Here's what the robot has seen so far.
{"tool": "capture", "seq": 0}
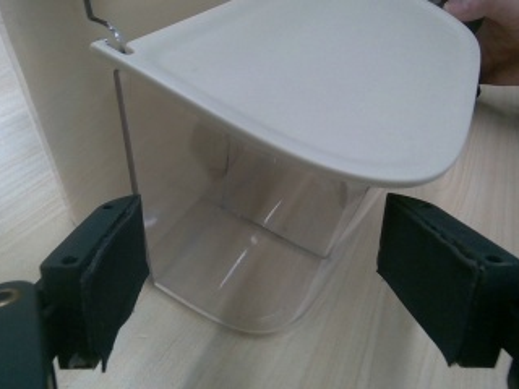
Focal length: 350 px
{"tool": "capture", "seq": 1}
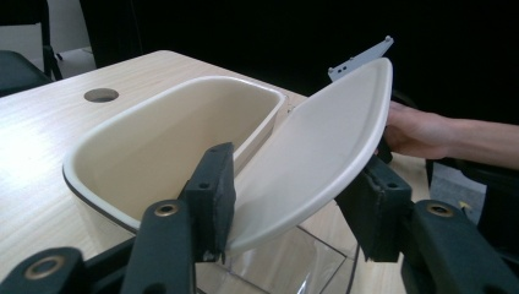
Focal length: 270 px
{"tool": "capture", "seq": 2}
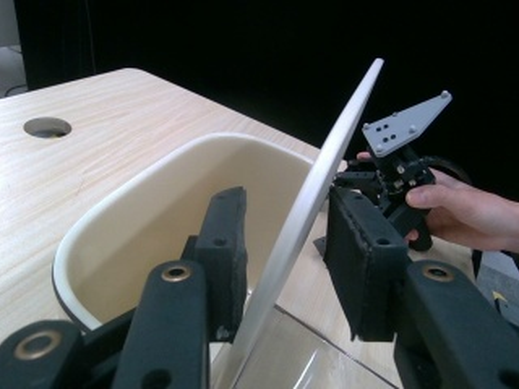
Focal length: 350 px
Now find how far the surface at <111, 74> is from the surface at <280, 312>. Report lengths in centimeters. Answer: 49
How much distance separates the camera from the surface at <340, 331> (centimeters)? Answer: 30
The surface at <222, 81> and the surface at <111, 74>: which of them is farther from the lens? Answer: surface at <222, 81>
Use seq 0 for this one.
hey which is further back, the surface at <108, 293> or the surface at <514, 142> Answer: surface at <514, 142>
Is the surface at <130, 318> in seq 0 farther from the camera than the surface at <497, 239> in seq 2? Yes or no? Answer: No.
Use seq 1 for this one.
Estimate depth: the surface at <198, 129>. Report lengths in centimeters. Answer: 23
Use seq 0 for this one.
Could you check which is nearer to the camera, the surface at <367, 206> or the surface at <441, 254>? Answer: surface at <441, 254>
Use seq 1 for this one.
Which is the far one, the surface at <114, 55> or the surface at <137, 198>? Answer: surface at <114, 55>
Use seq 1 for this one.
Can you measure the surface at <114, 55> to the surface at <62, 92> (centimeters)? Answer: 123
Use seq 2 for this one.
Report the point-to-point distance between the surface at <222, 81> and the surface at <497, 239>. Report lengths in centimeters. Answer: 91
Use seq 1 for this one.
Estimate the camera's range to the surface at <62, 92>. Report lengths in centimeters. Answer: 42
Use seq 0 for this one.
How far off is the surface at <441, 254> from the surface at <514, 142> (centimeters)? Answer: 32
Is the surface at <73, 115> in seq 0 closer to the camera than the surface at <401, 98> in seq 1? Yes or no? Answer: Yes.
